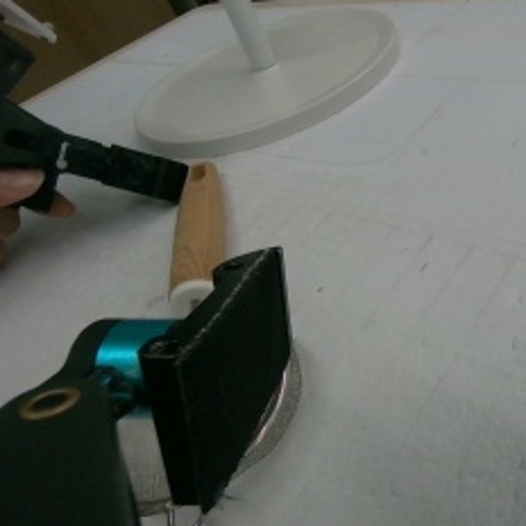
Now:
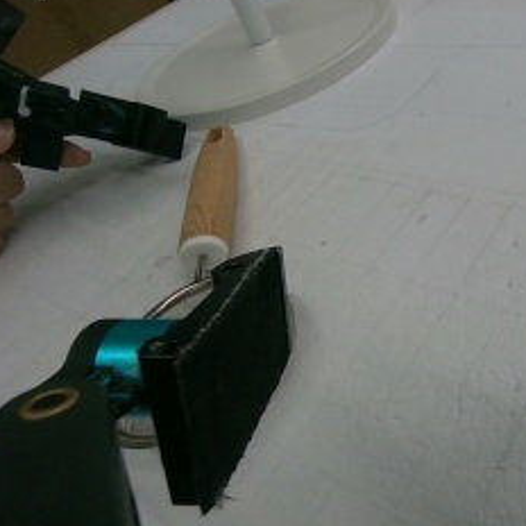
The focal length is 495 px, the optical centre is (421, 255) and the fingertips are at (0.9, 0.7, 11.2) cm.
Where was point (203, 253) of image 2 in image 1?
[195, 298]
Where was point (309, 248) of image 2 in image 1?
[306, 294]
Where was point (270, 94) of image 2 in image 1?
[272, 123]
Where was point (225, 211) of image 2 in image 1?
[216, 254]
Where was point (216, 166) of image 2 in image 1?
[203, 206]
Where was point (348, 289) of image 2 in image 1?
[345, 342]
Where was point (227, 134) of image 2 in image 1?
[211, 172]
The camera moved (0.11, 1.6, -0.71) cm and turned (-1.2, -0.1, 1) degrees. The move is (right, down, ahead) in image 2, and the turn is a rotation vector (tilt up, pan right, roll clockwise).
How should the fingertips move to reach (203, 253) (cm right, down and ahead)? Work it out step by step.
In image 1: (195, 298)
Lens distortion: small
With the camera's turn undone = (195, 298) rotated by (1.2, 0.1, -1) degrees = (197, 291)
Disparity in y = 291 - 253 = 38 px
Pixels from centre = 291 - 255 = 36 px
Depth = (focal length × move down - pixels from centre × move ahead) / disparity = (495 × 1.6 - 36 × (-0.71)) / 38 = (792 - (-25.56)) / 38 = 817.56 / 38 = 21.5 cm
Right of the camera = (x - centre x) × depth / focal length = (203 - 421) × 21.5 / 495 = -9.5 cm
Down from the camera = (y - centre y) × depth / focal length = (253 - 255) × 21.5 / 495 = -0.1 cm
From the fingertips = (right, down, depth) - fingertips = (-9.5, -0.1, 21.5) - (0.9, 0.7, 11.2) = (-10.4, -0.8, 10.3) cm
Would closing now pinch that exact spot? no
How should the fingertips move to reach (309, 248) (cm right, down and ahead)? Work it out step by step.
In image 1: (306, 294)
Lens distortion: small
With the camera's turn undone = (306, 294) rotated by (1.2, 0.1, -1) degrees = (308, 286)
Disparity in y = 286 - 248 = 38 px
Pixels from centre = 286 - 255 = 31 px
Depth = (focal length × move down - pixels from centre × move ahead) / disparity = (495 × 1.6 - 31 × (-0.71)) / 38 = (792 - (-22.01)) / 38 = 814.01 / 38 = 21.4 cm
Right of the camera = (x - centre x) × depth / focal length = (309 - 421) × 21.4 / 495 = -4.8 cm
Down from the camera = (y - centre y) × depth / focal length = (248 - 255) × 21.4 / 495 = -0.3 cm
From the fingertips = (right, down, depth) - fingertips = (-4.8, -0.3, 21.4) - (0.9, 0.7, 11.2) = (-5.7, -1.0, 10.2) cm
Would closing now pinch that exact spot? no
